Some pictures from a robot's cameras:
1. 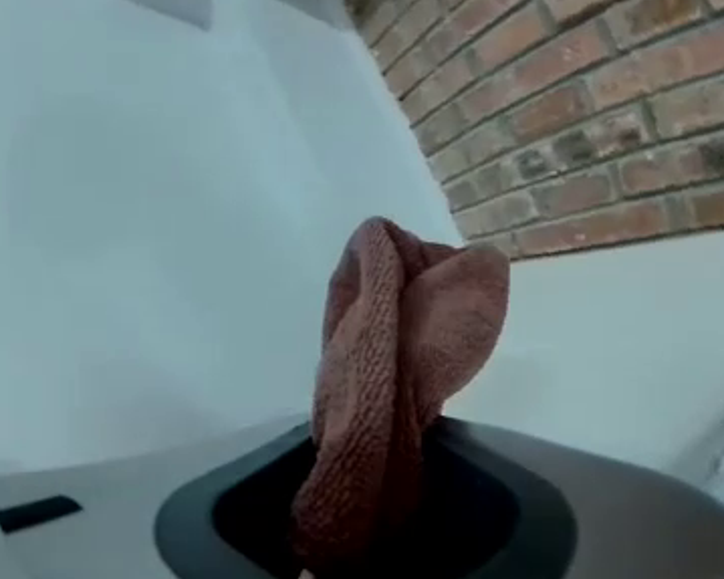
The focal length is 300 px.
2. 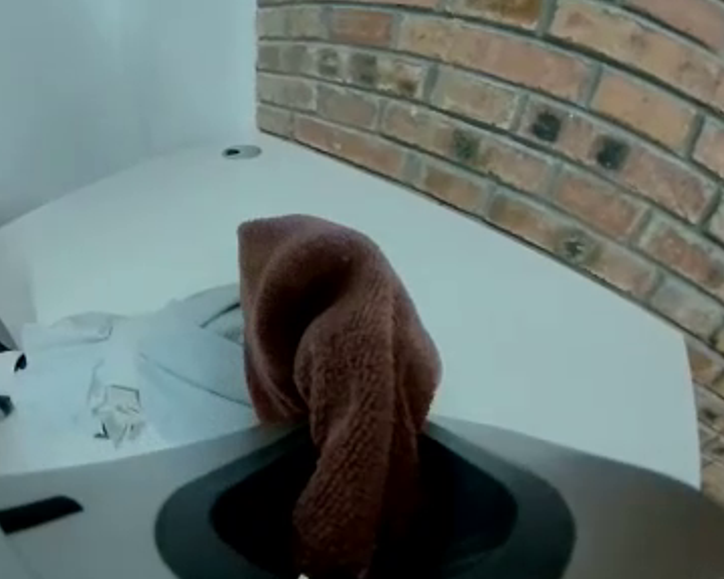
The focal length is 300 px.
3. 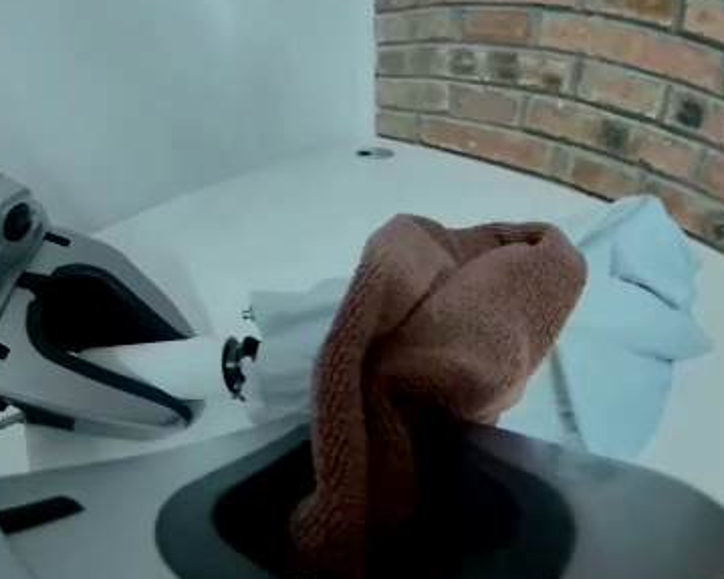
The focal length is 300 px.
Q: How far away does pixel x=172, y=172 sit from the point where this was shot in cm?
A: approx. 39.9 cm
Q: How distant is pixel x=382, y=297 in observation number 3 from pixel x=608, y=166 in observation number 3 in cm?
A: approx. 43.6 cm
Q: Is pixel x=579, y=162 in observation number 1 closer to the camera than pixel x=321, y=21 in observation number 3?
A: yes
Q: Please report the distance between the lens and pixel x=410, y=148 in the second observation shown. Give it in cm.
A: approx. 40.2 cm
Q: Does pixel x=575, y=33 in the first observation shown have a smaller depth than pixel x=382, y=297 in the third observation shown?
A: no
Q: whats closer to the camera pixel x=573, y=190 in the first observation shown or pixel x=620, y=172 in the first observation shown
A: pixel x=620, y=172 in the first observation shown
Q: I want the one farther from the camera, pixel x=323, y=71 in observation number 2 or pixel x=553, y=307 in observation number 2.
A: pixel x=323, y=71 in observation number 2
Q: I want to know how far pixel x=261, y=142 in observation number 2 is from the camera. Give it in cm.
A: approx. 52.1 cm
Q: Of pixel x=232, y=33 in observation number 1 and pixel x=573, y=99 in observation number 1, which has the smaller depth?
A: pixel x=573, y=99 in observation number 1
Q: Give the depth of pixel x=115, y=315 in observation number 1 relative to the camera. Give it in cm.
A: approx. 43.1 cm
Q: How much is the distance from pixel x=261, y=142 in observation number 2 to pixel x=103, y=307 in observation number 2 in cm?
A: approx. 41.4 cm
